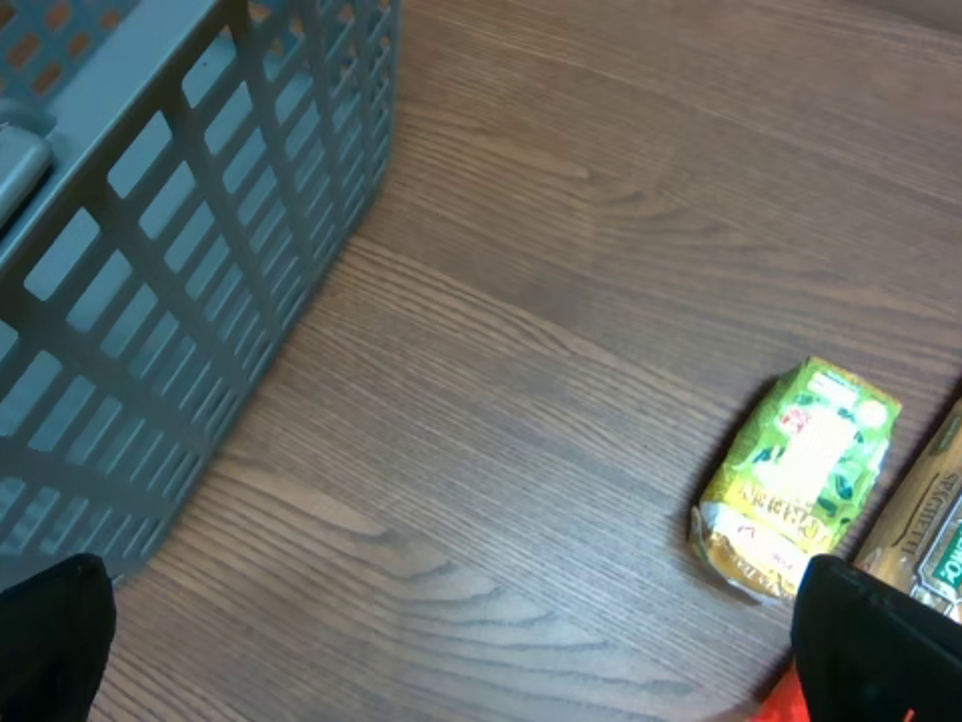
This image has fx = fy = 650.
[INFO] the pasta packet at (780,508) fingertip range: 31.2cm.
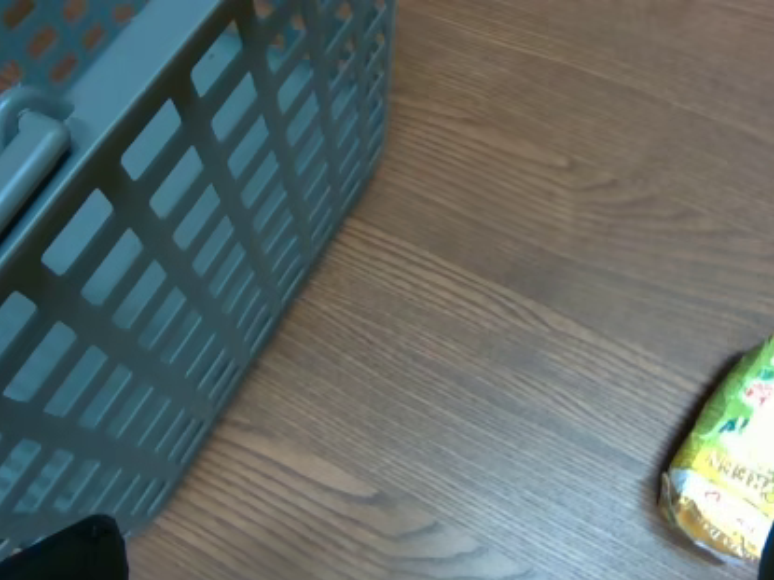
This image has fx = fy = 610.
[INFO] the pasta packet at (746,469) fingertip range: 31.0cm.
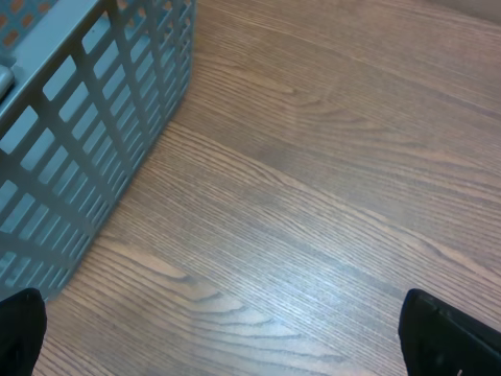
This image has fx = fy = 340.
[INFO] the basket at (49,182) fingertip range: 17.1cm.
